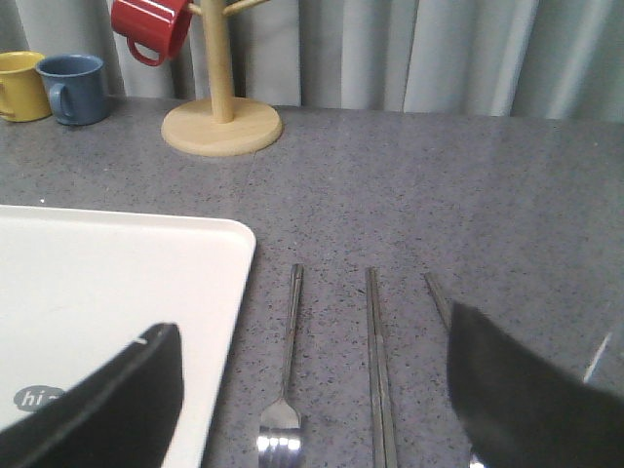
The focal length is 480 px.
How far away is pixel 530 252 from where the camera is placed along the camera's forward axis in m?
0.43

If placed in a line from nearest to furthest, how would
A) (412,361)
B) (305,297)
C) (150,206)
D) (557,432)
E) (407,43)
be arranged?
(557,432), (412,361), (305,297), (150,206), (407,43)

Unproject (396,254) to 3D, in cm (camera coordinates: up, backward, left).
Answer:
(-2.8, -42.4, -7.7)

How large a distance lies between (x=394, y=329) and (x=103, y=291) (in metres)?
0.23

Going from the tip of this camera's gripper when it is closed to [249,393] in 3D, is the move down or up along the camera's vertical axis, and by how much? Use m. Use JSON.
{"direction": "down", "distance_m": 0.078}

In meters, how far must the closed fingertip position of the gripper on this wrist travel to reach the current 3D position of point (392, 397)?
0.22

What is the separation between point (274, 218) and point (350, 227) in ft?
0.24

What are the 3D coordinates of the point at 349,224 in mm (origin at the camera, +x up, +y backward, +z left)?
(-2, -457, -39)

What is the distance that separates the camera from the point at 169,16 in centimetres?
50.3

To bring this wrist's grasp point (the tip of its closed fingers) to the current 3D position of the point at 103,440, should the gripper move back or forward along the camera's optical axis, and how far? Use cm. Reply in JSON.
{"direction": "back", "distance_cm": 4.0}

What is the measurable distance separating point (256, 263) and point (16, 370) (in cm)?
18.5

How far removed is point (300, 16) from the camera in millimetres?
614

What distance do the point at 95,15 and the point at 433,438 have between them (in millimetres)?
639

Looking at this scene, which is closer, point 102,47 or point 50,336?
point 50,336

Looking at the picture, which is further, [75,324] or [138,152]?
[138,152]

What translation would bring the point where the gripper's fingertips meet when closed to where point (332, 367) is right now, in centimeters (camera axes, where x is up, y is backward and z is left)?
(-6.7, -21.2, -1.3)

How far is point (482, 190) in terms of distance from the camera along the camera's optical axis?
510 millimetres

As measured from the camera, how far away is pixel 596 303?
0.38 m

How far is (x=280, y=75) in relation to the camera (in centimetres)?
65.0

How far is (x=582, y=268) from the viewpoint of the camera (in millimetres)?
416

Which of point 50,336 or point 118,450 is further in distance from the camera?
point 50,336

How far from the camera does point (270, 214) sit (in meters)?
0.47

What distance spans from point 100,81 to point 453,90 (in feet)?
1.50

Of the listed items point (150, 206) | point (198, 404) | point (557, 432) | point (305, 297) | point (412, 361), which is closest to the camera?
point (557, 432)

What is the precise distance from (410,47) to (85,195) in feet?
1.43

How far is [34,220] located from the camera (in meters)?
0.44

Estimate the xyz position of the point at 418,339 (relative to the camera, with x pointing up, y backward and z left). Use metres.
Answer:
(-0.085, -0.350, -0.080)
